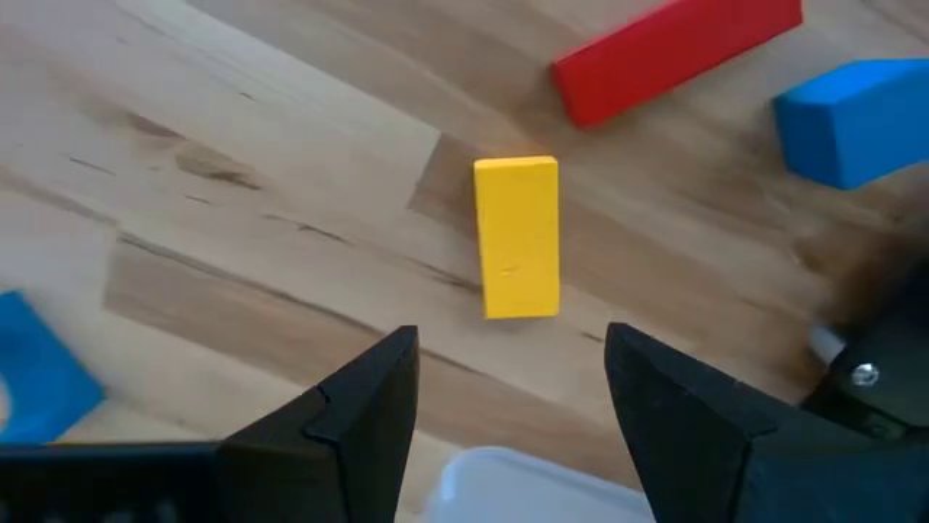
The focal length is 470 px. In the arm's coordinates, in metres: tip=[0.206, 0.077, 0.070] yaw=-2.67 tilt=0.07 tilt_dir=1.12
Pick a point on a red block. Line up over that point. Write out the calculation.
Red block: pixel (694, 34)
Where the gripper would land: (510, 238)
Error right in the picture ≈ 0.056 m
Error up in the picture ≈ 0.069 m
Picture right, in the arm's axes = (cos(yaw), sin(yaw)) = (cos(-2.67), sin(-2.67)) = (-0.891, -0.454)
Picture up, in the arm's axes = (-sin(yaw), cos(yaw)) = (0.454, -0.891)
Move = error right · picture right + error up · picture up = 0.056 · (-0.891, -0.454) + 0.069 · (0.454, -0.891) = (-0.019, -0.087) m
New position = tip + move = (0.206, 0.077) + (-0.019, -0.087) = (0.187, -0.010) m
Length of the move = √((-0.019)² + (-0.087)²) = 0.089 m
Lined up to begin with (within 0.02 m)? 0.089 ≥ 0.02, so no
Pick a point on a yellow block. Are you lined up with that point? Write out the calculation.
Yellow block: pixel (514, 180)
Where the gripper would land: (510, 238)
Error right in the picture ≈ 0.000 m
Error up in the picture ≈ 0.021 m
Picture right, in the arm's axes = (cos(yaw), sin(yaw)) = (cos(-2.67), sin(-2.67)) = (-0.891, -0.454)
Picture up, in the arm's axes = (-sin(yaw), cos(yaw)) = (0.454, -0.891)
Move = error right · picture right + error up · picture up = 0.000 · (-0.891, -0.454) + 0.021 · (0.454, -0.891) = (0.010, -0.019) m
New position = tip + move = (0.206, 0.077) + (0.010, -0.019) = (0.216, 0.058) m
Length of the move = √(0.010² + (-0.019)²) = 0.021 m
Lined up (within 0.02 m)? 0.021 ≥ 0.02, so no
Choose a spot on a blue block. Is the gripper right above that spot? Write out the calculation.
Blue block: pixel (852, 116)
Where the gripper would land: (510, 238)
Error right in the picture ≈ 0.104 m
Error up in the picture ≈ 0.046 m
Picture right, in the arm's axes = (cos(yaw), sin(yaw)) = (cos(-2.67), sin(-2.67)) = (-0.891, -0.454)
Picture up, in the arm's axes = (-sin(yaw), cos(yaw)) = (0.454, -0.891)
Move = error right · picture right + error up · picture up = 0.104 · (-0.891, -0.454) + 0.046 · (0.454, -0.891) = (-0.072, -0.088) m
New position = tip + move = (0.206, 0.077) + (-0.072, -0.088) = (0.134, -0.011) m
Length of the move = √((-0.072)² + (-0.088)²) = 0.114 m
Lined up (within 0.02 m)? 0.114 ≥ 0.02, so no
